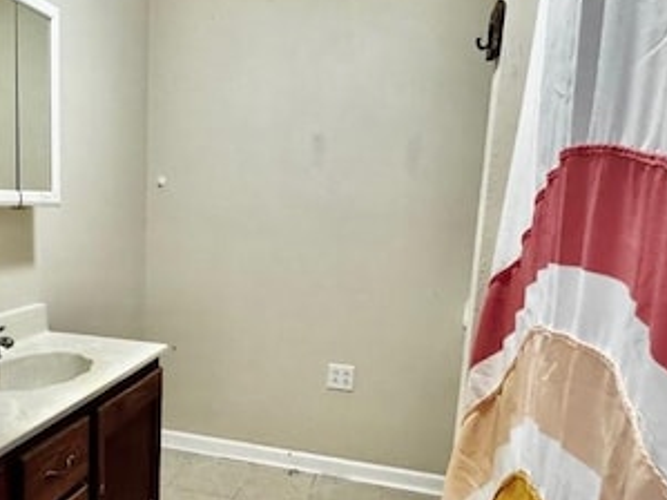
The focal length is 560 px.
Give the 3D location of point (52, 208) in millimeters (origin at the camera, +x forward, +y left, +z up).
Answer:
(1924, 1059, 154)

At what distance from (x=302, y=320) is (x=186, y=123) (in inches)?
43.8

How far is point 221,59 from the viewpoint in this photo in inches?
104

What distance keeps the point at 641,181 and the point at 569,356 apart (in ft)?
1.05

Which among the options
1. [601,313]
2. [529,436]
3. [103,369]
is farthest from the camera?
[103,369]

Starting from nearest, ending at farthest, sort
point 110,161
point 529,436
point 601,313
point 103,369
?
1. point 601,313
2. point 529,436
3. point 103,369
4. point 110,161

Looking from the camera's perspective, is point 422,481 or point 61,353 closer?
point 61,353

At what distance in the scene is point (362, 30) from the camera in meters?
2.56

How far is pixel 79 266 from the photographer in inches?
83.4

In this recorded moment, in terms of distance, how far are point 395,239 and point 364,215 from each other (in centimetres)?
18

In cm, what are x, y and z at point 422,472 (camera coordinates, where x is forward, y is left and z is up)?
(266, -39, -105)

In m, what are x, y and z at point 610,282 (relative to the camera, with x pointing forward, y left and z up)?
(0.91, -0.39, -0.05)

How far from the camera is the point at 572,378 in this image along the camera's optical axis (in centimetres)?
100

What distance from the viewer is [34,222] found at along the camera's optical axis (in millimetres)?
1819

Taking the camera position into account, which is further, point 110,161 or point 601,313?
point 110,161

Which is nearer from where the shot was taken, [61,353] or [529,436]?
[529,436]

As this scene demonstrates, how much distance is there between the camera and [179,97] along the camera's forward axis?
8.75ft

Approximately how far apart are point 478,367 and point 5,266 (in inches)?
58.5

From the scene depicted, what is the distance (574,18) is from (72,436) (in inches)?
54.0

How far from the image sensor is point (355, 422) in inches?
106

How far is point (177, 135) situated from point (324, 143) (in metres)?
0.73

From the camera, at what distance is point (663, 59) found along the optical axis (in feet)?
2.61

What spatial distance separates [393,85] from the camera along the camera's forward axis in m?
2.56
